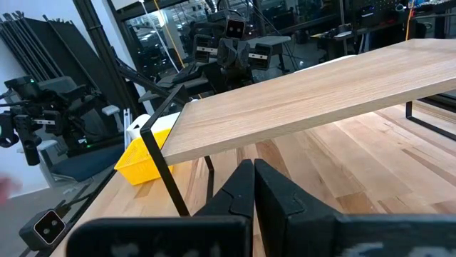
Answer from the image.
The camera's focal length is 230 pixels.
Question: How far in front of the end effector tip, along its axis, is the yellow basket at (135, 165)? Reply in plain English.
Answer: Close to 12.9 in.

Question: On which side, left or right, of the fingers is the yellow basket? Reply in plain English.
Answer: The yellow basket? left.

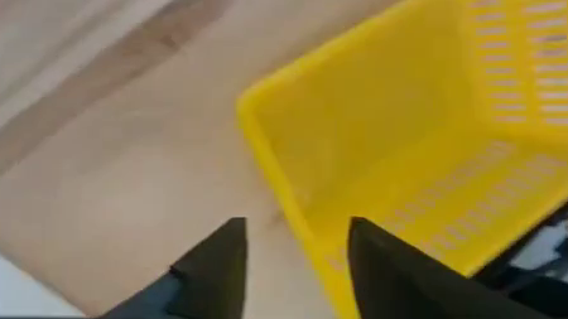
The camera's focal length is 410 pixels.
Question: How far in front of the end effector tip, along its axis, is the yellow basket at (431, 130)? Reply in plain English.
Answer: Close to 4.8 in.

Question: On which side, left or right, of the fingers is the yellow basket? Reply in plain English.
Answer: The yellow basket? right.

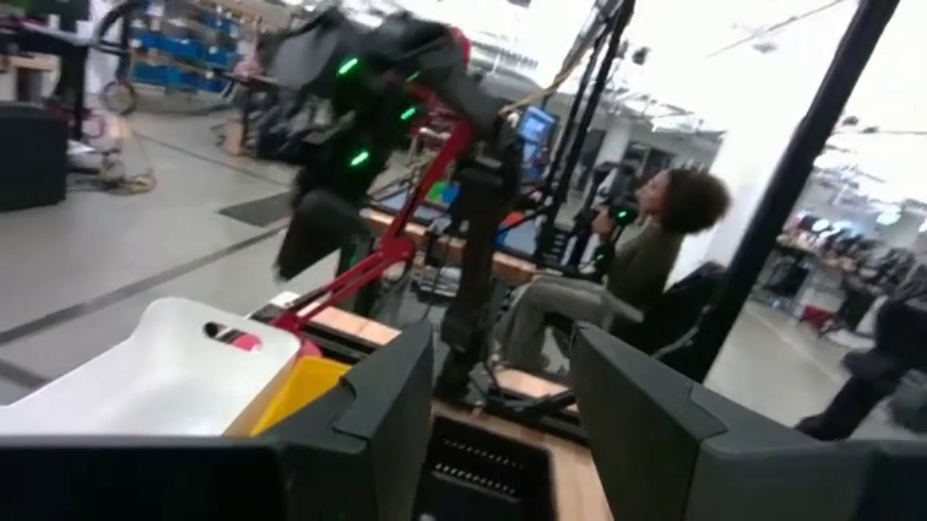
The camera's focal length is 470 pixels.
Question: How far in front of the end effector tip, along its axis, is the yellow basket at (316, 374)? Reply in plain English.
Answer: Close to 10.9 in.

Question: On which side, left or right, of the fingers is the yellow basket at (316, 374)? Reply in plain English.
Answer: The yellow basket at (316, 374)? left.

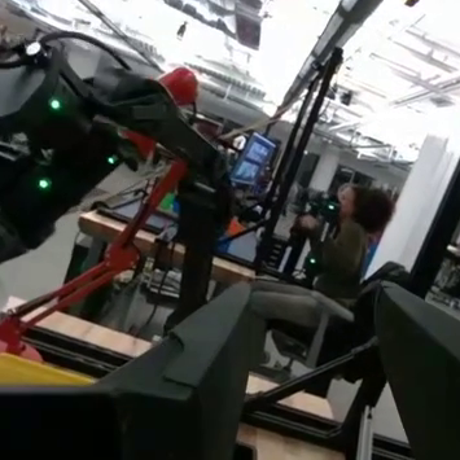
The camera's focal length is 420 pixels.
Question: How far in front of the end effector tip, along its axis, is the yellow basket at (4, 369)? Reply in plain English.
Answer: Close to 9.2 in.

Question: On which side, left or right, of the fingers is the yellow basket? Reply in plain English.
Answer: The yellow basket? left.

